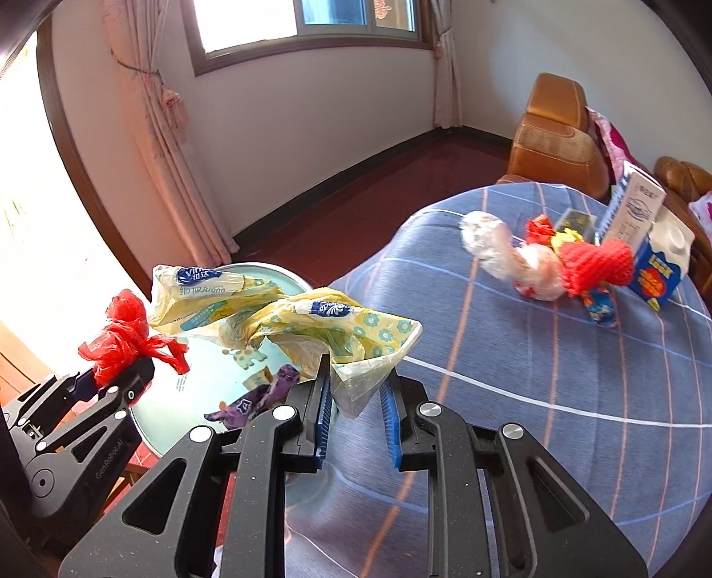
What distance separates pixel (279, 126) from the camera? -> 105.6 centimeters.
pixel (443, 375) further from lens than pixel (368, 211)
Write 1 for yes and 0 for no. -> 0
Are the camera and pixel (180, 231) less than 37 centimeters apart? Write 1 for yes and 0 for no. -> 0
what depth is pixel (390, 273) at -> 24.1 centimeters.
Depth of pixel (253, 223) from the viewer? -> 122.0 centimeters.
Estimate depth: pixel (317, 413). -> 8.0 centimeters.
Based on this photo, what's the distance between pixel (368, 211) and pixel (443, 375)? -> 135.0 centimeters.
